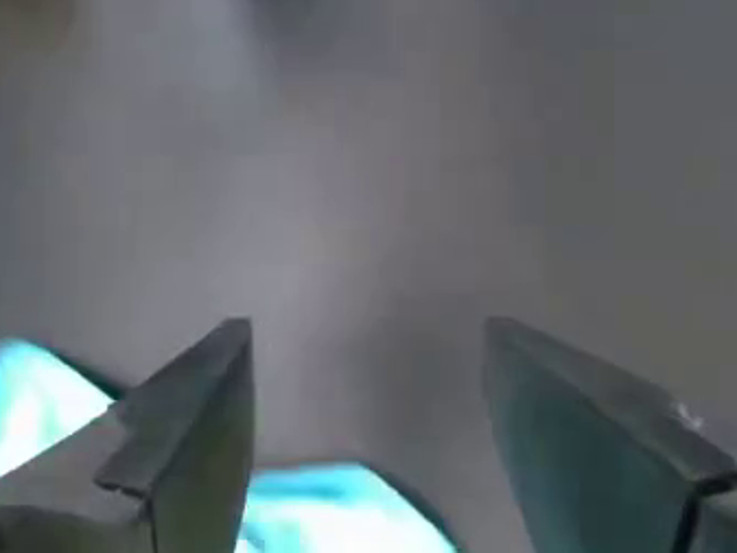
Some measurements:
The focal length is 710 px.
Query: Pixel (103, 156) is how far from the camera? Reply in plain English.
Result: The camera is separated from pixel (103, 156) by 329 millimeters.
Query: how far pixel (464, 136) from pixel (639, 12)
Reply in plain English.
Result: The 3D distance between pixel (464, 136) and pixel (639, 12) comes to 97 millimeters.
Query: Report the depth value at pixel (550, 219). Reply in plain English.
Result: The estimated depth of pixel (550, 219) from the camera is 319 millimeters.
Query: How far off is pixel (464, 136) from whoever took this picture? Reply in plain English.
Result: The distance from the camera to pixel (464, 136) comes out to 324 millimeters.
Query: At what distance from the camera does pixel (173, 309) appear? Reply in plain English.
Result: Along the camera's viewing axis, pixel (173, 309) is 322 millimeters out.
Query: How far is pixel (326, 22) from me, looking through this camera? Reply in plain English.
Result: From the viewpoint of this photo, pixel (326, 22) is 331 millimeters away.
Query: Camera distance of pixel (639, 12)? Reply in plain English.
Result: The range from the camera to pixel (639, 12) is 326 millimeters.
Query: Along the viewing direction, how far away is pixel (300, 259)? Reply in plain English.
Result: The camera sees pixel (300, 259) at a depth of 322 millimeters.
